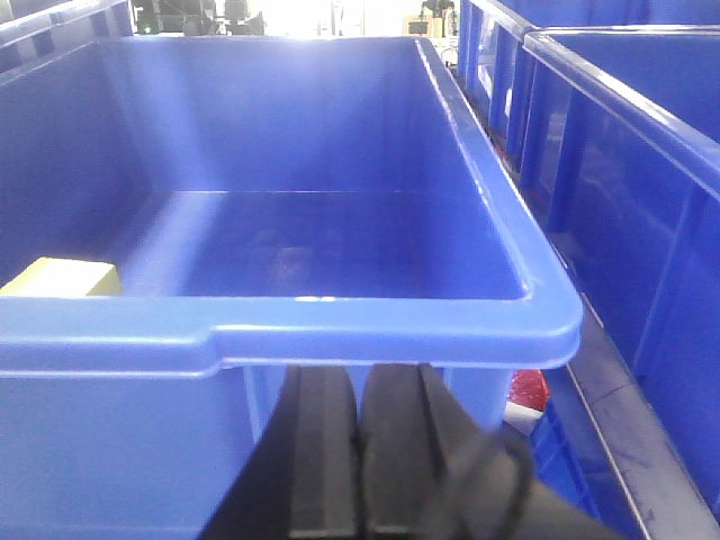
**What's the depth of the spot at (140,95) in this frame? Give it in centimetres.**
57.7

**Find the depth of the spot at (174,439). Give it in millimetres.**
220

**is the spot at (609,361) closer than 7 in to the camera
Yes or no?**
no

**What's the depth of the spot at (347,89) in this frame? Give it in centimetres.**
57.6

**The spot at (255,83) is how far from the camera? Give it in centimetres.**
57.1

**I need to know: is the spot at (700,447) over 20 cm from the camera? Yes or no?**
yes

